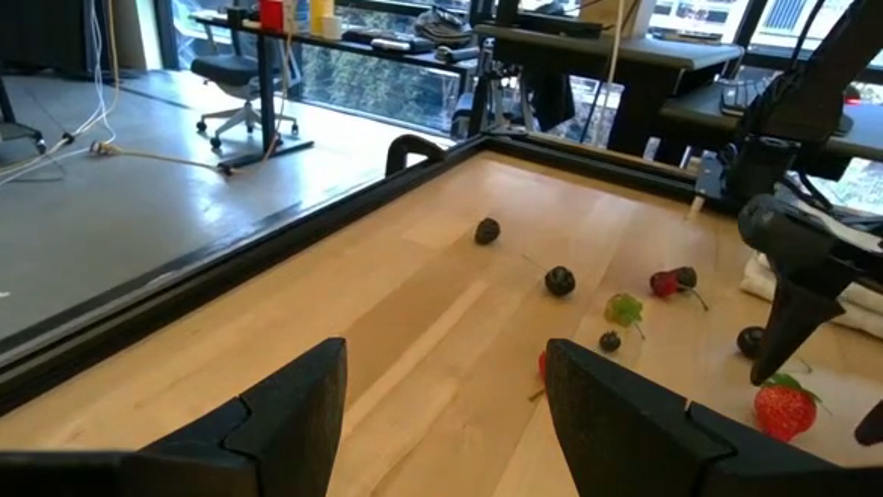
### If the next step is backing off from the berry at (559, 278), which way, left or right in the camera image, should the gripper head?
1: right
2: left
2

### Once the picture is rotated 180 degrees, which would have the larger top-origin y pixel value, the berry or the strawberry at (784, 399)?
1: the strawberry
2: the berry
2

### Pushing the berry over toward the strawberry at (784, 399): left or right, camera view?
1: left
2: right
2

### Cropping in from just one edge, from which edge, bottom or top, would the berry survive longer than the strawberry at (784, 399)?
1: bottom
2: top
1

